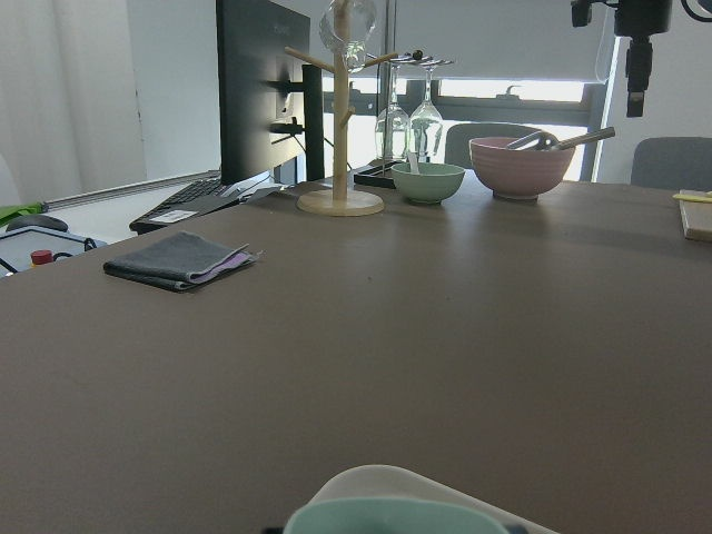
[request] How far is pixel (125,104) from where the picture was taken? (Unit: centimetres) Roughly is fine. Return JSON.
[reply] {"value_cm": 222}
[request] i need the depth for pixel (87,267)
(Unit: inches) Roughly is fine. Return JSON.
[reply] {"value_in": 23}
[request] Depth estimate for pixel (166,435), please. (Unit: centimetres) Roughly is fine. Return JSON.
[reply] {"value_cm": 32}
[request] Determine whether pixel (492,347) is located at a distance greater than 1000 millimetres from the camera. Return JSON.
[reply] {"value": false}
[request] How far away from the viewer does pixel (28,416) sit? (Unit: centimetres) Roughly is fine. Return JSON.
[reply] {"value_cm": 34}
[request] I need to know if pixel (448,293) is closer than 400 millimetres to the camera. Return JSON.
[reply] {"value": false}
